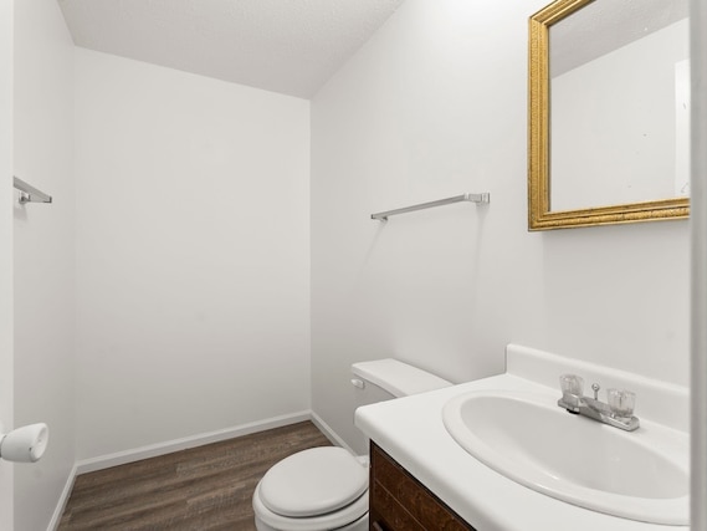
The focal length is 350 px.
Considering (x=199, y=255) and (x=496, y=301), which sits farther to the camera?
(x=199, y=255)

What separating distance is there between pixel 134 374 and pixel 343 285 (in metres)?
1.35

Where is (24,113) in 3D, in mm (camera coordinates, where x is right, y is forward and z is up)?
(-1150, 1220, 530)

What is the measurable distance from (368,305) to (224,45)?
5.29ft

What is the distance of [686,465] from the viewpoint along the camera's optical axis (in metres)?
0.62

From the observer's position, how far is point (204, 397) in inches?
88.5

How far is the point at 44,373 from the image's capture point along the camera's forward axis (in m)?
1.40

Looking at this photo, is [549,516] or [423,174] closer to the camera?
[549,516]

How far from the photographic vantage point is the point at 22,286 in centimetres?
120

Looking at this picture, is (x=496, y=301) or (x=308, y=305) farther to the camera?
(x=308, y=305)

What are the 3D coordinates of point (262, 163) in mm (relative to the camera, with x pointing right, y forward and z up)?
(-625, 2409, 703)

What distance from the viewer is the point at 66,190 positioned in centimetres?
176

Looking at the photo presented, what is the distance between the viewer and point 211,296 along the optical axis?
7.45 feet

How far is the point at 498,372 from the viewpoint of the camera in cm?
114

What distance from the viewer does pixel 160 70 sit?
211cm

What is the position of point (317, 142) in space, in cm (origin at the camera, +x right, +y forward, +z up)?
(-25, 246, 87)

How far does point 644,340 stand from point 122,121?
255cm

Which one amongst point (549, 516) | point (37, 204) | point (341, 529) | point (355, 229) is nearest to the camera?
point (549, 516)

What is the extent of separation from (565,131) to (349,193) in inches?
50.1

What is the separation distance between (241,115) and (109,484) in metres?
2.29

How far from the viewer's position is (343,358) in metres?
2.14

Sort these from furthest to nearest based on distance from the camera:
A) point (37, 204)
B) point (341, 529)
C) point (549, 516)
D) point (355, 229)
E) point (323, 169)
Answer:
1. point (323, 169)
2. point (355, 229)
3. point (37, 204)
4. point (341, 529)
5. point (549, 516)

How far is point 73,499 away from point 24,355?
1056 mm
